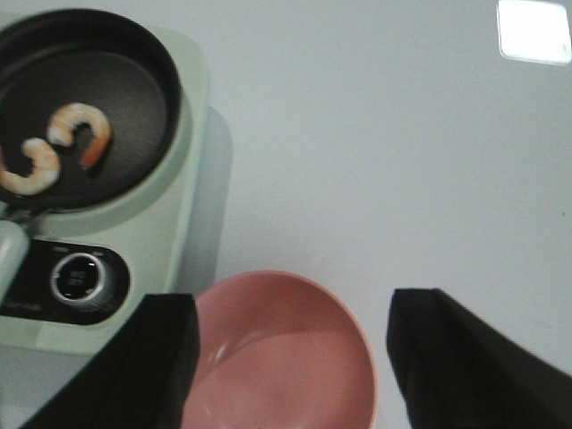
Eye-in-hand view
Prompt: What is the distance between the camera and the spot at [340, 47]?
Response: 436 mm

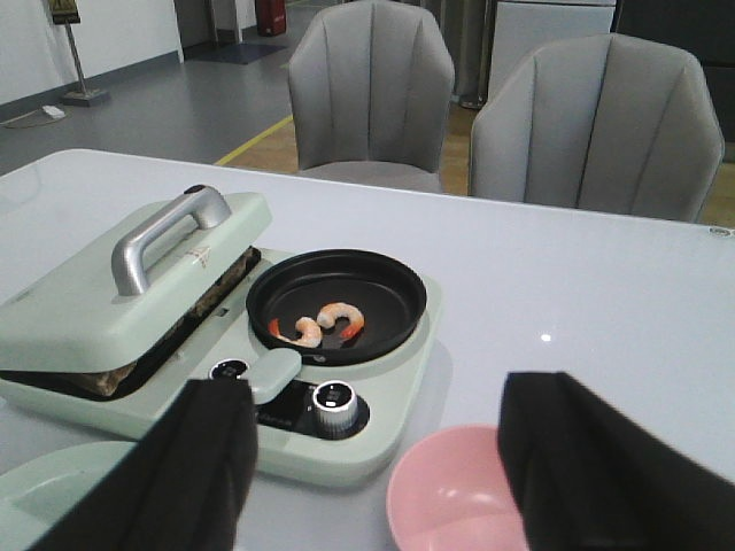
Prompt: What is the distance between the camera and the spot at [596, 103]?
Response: 1194 mm

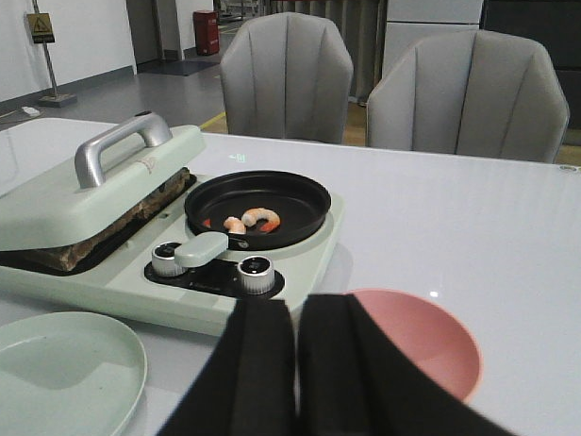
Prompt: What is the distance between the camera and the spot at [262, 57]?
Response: 1704 mm

